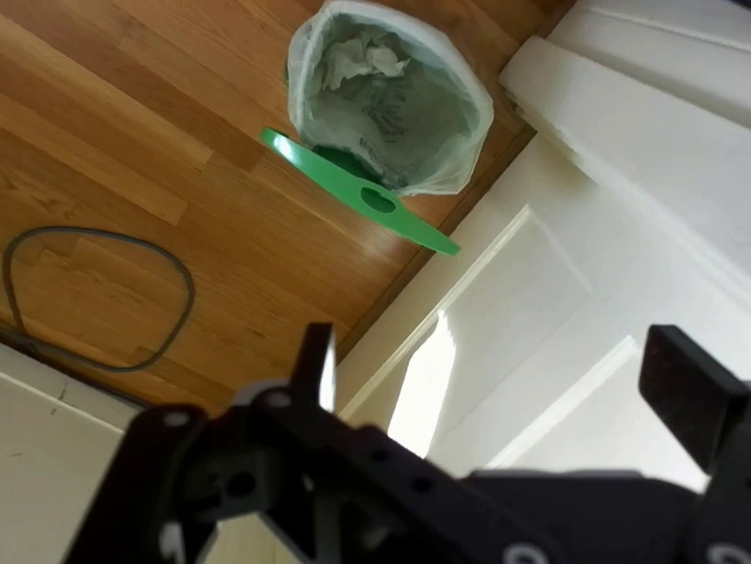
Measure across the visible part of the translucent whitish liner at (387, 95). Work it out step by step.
Actual span ≈ 29.7 cm
Edge pixels: (289, 44), (482, 145)
Span in the image = √((482 - 289)² + (145 - 44)²) = 218 px
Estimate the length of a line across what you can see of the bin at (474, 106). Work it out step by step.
Actual span ≈ 28.0 cm
Edge pixels: (289, 91), (480, 150)
Span in the image = √((480 - 289)² + (150 - 91)²) = 200 px
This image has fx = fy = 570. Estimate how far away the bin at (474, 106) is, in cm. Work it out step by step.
Distance = focal length × actual span / span in the image = 570 × 28.0 / 200 = 79.8 cm
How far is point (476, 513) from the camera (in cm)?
7.6
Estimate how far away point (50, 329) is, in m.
1.18
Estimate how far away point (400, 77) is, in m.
0.93
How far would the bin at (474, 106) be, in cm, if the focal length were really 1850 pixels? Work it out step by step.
Distance = focal length × actual span / span in the image = 1850 × 28.0 / 200 = 259.0 cm
